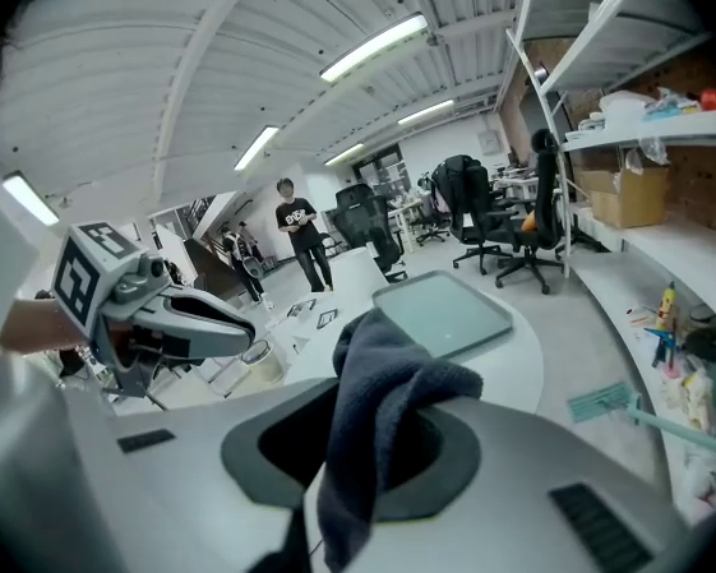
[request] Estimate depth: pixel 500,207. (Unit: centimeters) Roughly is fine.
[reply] It's roughly 158 cm from the lens.
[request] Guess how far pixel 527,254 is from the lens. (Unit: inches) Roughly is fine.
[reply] Around 51 in.
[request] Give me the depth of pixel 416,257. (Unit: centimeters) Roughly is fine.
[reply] The depth is 283 cm.
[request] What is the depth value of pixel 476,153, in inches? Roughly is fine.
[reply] Somewhere near 157 in.
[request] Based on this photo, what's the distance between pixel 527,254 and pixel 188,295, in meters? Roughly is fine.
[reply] My estimate is 1.98 m.
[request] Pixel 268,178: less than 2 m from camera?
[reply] Nope.
